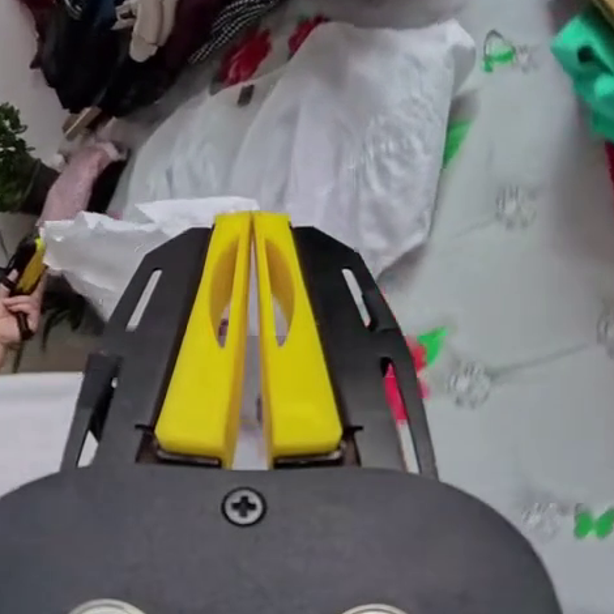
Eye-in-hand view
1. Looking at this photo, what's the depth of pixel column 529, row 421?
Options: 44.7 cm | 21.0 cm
21.0 cm
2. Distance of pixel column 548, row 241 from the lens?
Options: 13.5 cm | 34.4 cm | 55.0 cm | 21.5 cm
21.5 cm
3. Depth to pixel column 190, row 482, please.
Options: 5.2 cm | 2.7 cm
5.2 cm
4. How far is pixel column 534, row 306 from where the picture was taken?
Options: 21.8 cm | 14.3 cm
21.8 cm
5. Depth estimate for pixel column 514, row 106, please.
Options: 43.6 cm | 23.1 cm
23.1 cm
